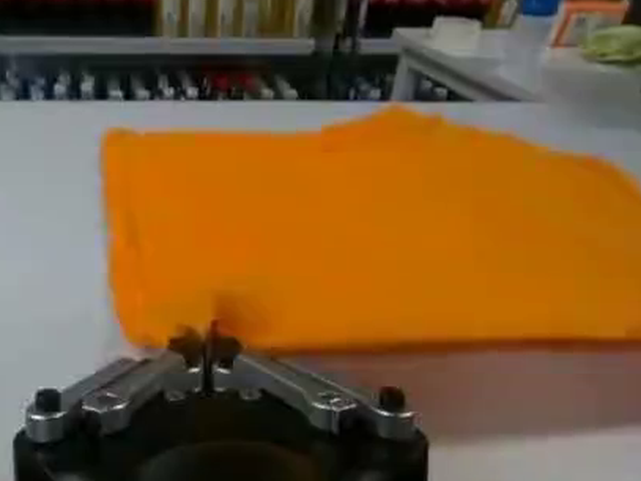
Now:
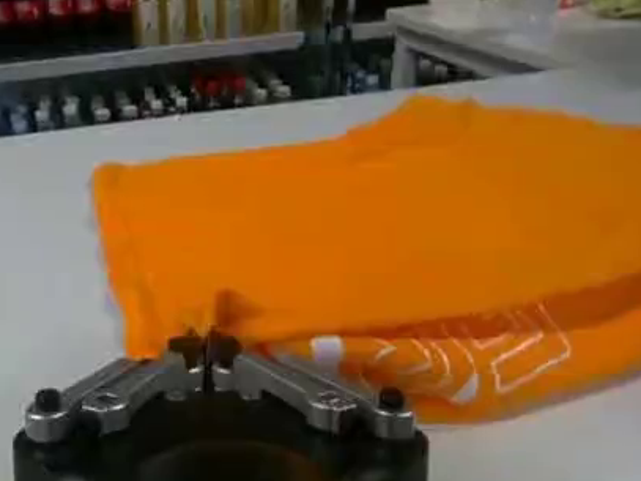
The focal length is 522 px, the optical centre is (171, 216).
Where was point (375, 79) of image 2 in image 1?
[377, 93]
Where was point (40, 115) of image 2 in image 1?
[58, 89]
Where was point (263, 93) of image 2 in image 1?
[271, 93]
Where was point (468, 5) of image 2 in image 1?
[468, 34]
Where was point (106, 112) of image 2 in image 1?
[120, 94]
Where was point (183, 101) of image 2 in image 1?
[194, 91]
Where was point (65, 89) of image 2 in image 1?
[84, 68]
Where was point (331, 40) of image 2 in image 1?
[339, 51]
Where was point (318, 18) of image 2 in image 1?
[330, 29]
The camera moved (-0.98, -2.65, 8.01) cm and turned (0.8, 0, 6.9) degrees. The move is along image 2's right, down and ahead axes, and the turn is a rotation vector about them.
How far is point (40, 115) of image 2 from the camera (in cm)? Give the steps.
Match in image 1: (58, 89)
Lens distortion: small
Corrected for the turn = (58, 89) rotated by (-0.8, 0, -6.9) degrees = (44, 111)
Parallax in x = 44 - 40 = 4 px, too small to triangulate
Estimated depth ≈ 134.3 cm
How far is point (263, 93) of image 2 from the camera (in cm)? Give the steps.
Match in image 1: (271, 93)
Lens distortion: small
Corrected for the turn = (271, 93) rotated by (-0.8, 0, -6.9) degrees = (256, 90)
Parallax in x = 256 - 263 = -7 px, too small to triangulate
Estimated depth ≈ 142.8 cm
